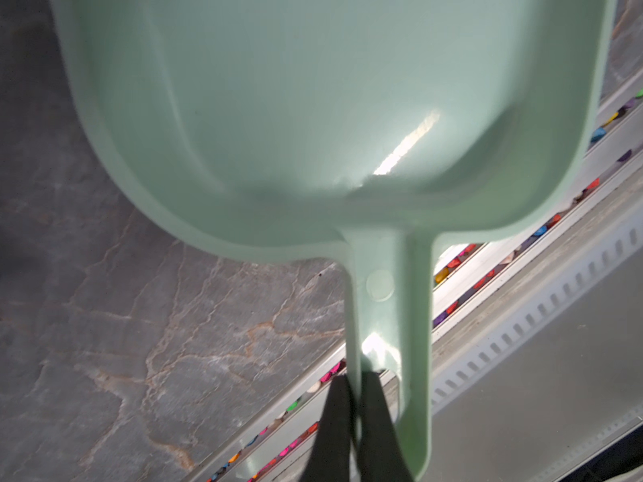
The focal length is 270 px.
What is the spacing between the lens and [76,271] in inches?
4.51

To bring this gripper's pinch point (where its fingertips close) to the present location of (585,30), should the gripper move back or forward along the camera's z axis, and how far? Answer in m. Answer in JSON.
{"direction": "back", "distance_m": 0.018}

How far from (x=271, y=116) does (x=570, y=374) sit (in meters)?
0.35

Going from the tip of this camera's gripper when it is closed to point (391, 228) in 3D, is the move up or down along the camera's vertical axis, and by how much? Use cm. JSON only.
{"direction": "up", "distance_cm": 5.4}

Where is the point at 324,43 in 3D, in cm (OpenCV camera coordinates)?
(0.1, -5.7, 8.3)

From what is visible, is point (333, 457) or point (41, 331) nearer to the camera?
point (333, 457)

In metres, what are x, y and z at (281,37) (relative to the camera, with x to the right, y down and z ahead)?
(-0.011, -0.057, 0.082)

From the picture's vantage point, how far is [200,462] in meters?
0.19

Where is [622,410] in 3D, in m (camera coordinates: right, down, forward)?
(0.414, 0.218, 0.333)

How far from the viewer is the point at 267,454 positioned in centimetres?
20.6

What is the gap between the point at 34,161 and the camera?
9.5 cm

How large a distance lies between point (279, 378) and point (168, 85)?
0.15 metres

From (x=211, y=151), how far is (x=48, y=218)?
0.06 m

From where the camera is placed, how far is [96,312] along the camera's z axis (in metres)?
0.12

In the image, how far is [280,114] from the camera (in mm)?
90

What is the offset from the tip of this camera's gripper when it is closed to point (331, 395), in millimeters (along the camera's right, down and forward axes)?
(-6, -6, -12)

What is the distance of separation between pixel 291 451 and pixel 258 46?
9.49 inches

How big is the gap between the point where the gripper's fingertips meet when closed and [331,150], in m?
0.08

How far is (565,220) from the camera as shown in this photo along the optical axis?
15.6 centimetres

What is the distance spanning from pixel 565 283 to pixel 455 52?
0.18 meters

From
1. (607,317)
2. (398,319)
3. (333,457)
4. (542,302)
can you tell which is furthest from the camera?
(607,317)

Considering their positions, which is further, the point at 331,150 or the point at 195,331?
the point at 195,331

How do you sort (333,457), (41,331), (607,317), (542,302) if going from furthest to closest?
(607,317), (542,302), (41,331), (333,457)

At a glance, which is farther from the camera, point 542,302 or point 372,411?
point 542,302

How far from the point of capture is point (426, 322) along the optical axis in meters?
0.08

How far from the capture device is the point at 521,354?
0.692ft

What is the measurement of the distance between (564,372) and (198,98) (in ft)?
1.16
